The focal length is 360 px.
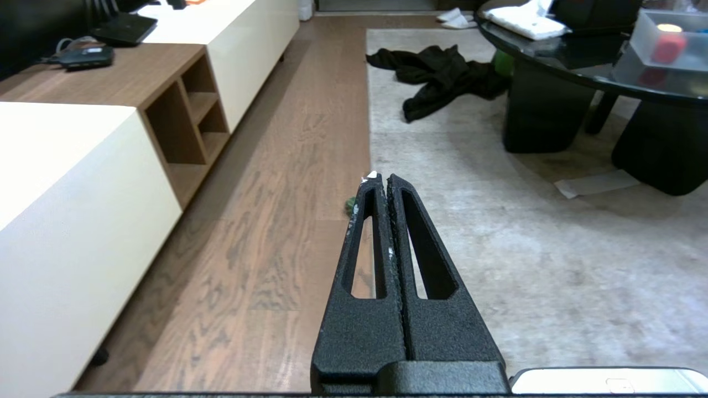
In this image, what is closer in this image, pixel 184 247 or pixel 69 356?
pixel 69 356

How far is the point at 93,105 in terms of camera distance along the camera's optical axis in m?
0.700

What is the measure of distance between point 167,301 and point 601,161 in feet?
4.552

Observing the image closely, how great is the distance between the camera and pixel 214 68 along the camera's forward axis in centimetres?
104.6

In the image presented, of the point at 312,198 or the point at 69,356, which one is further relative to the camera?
the point at 312,198

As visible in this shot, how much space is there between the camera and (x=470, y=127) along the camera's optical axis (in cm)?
138.5

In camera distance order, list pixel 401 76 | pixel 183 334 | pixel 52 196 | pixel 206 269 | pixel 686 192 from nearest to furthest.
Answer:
pixel 52 196
pixel 183 334
pixel 206 269
pixel 686 192
pixel 401 76

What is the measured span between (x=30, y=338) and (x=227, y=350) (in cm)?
32.8

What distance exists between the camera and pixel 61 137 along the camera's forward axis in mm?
624

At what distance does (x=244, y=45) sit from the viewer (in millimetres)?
1242

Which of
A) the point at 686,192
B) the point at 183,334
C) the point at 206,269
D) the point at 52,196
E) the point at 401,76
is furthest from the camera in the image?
the point at 401,76

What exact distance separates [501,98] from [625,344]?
3.635ft

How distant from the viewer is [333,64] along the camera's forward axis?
1867 millimetres

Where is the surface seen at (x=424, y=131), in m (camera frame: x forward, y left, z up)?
(1.368, -0.294, 0.281)

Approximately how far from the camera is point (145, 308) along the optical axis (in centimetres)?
84.0

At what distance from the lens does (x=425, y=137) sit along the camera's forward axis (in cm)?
134.1

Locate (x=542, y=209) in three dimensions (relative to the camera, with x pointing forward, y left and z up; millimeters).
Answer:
(1045, -573, -10)

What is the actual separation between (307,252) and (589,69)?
2.572 feet

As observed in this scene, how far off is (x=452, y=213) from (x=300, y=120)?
29.15 inches

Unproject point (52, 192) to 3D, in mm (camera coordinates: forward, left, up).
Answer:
(561, 454, 20)

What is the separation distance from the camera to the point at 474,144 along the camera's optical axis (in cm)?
129.5

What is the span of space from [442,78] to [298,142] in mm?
691
